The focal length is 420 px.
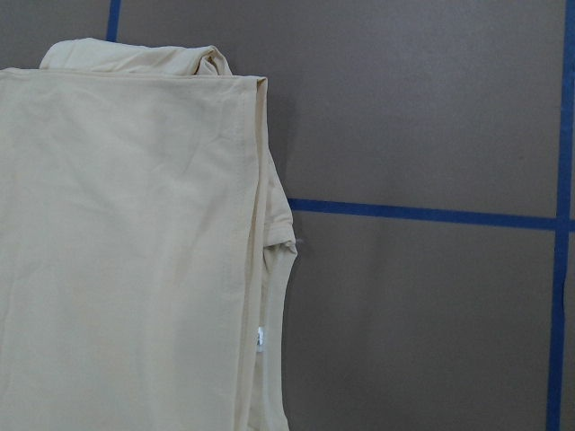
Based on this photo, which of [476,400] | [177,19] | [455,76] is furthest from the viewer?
[177,19]

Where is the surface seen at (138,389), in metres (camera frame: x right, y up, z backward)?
(-0.123, -0.144, -0.342)

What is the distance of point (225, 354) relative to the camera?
0.340m

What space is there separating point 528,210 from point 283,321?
0.215 m

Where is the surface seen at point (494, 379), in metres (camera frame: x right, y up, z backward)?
(0.159, -0.128, -0.321)

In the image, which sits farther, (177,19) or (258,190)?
(177,19)

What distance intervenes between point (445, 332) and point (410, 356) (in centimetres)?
3.4

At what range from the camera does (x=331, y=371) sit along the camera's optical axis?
1.095ft

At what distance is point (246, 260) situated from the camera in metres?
0.346

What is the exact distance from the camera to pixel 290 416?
0.334 m

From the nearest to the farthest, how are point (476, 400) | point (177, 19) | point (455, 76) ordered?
point (476, 400) → point (455, 76) → point (177, 19)

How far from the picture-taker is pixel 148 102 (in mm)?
369

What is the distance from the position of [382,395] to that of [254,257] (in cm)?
14.9

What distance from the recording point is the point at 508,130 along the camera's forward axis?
13.26 inches

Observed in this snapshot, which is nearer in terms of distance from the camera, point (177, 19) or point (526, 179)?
point (526, 179)

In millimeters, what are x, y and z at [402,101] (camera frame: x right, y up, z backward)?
(95, 95, -347)

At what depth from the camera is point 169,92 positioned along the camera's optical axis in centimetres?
36.6

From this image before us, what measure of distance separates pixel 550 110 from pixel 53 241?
0.431 m

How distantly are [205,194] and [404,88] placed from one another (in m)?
0.190

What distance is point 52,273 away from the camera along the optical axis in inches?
14.18

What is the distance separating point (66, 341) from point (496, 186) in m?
0.381

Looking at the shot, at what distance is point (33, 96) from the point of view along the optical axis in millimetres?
384

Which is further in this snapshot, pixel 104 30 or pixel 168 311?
pixel 104 30
